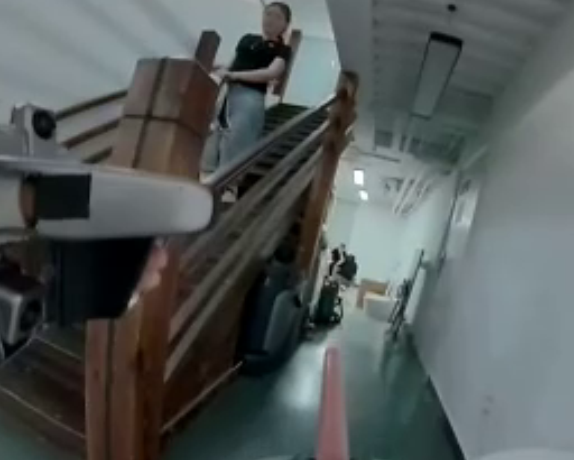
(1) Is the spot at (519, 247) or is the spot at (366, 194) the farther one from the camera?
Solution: The spot at (366, 194).
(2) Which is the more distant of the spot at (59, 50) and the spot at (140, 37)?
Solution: The spot at (140, 37).
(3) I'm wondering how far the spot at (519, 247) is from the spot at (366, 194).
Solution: 2.98 metres.
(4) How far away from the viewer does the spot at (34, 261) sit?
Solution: 0.17 metres.
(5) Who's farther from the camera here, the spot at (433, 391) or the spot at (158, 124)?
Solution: The spot at (433, 391).
